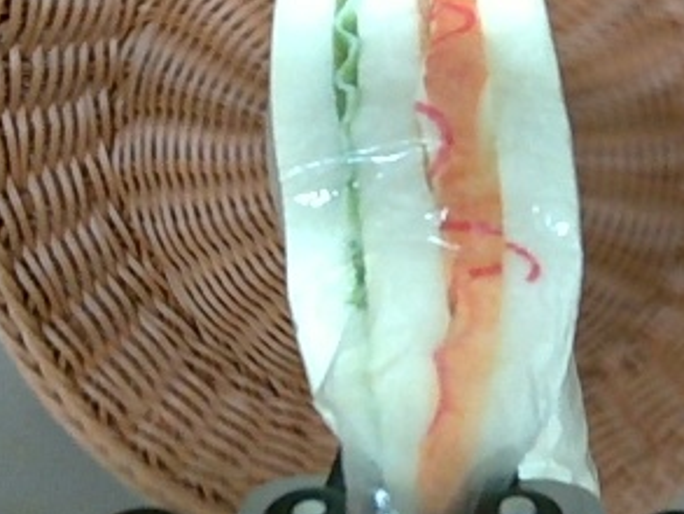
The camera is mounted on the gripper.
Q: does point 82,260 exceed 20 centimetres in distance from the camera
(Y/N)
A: Y
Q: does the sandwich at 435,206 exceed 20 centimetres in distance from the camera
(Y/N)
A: N
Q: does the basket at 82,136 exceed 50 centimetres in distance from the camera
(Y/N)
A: N
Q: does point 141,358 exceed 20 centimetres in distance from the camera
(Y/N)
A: Y
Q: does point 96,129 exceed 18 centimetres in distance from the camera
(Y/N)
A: Y
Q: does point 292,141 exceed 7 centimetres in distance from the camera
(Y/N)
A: Y
